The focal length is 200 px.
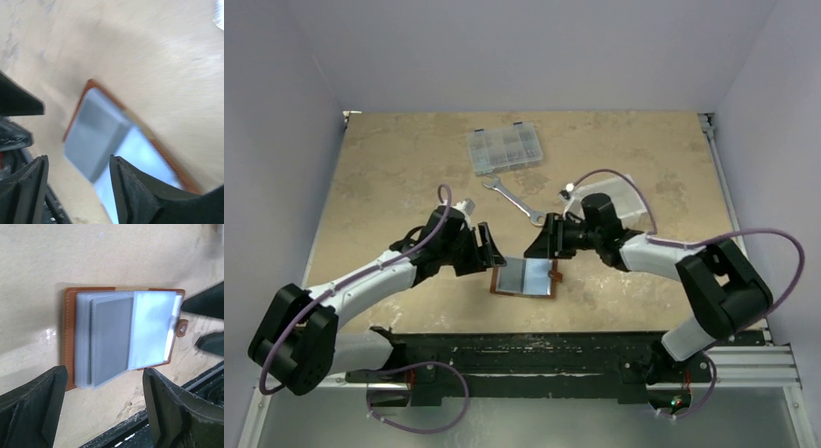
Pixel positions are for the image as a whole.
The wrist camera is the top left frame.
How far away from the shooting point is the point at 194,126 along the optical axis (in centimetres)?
16.5

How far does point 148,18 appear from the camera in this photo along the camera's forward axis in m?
0.187

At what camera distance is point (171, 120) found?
177 millimetres

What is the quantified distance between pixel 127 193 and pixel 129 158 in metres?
0.100

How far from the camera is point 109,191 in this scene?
20.9 cm

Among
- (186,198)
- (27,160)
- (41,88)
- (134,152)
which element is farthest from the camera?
(27,160)

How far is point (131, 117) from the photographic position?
203 millimetres

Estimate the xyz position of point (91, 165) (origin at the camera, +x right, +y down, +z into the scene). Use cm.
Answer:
(-2.4, 6.0, 22.6)

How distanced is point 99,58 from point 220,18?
118mm

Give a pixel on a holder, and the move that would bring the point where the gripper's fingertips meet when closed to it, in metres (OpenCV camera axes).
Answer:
[77, 163], offset (-0.018, 0.034, 0.095)

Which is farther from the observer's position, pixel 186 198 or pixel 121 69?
pixel 121 69

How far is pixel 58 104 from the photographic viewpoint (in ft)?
0.953

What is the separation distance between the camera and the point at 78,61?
0.256 m

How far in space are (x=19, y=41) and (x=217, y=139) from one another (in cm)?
37.1

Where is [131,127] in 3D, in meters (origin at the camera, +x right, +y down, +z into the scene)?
(0.017, 0.014, 0.189)

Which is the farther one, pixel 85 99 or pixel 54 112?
pixel 54 112

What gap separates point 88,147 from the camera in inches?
8.93

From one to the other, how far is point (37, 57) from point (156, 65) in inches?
8.92
